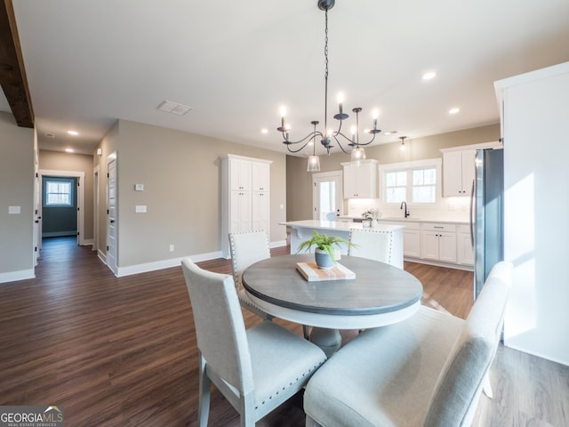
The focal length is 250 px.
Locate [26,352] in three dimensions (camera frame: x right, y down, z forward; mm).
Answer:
(-2155, 1161, 2062)

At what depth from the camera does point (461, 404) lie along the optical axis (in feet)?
2.29

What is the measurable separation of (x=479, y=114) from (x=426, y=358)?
4435 millimetres

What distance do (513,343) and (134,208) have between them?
5.24m

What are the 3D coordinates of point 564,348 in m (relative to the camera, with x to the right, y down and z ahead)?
(2.17, 1.04, 1.91)

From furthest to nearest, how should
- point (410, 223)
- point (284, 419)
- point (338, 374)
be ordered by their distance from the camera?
point (410, 223), point (284, 419), point (338, 374)

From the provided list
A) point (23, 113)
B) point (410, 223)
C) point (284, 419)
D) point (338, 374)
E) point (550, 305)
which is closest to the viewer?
point (338, 374)

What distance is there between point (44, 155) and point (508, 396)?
9806 millimetres

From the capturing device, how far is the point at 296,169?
27.3 ft

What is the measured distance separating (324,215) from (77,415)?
21.8ft

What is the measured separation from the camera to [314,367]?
4.04 feet

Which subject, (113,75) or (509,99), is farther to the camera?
(113,75)

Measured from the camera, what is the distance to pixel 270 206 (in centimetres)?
663

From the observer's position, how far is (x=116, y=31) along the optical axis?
6.98 ft

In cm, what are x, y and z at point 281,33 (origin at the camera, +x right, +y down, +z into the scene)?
(-3, -156, 214)

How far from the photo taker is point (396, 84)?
9.93 feet

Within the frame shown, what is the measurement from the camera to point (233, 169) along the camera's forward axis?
17.7 ft

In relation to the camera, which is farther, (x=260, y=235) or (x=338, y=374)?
(x=260, y=235)

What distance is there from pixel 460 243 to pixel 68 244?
32.7 ft

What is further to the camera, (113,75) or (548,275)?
(113,75)

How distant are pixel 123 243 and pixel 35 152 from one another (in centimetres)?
213

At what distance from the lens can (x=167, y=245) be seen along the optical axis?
15.6ft

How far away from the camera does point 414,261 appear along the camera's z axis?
511 cm
